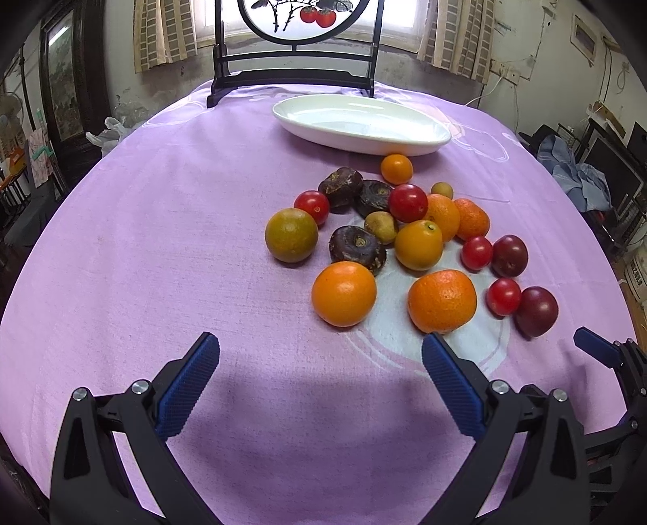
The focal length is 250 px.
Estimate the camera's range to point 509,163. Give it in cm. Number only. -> 33.8
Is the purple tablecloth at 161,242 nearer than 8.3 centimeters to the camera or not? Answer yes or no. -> no
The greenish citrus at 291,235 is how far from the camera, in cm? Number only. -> 15.9
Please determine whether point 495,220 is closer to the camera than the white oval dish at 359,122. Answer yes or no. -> yes
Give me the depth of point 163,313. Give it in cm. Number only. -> 14.7
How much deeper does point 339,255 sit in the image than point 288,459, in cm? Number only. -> 6.3
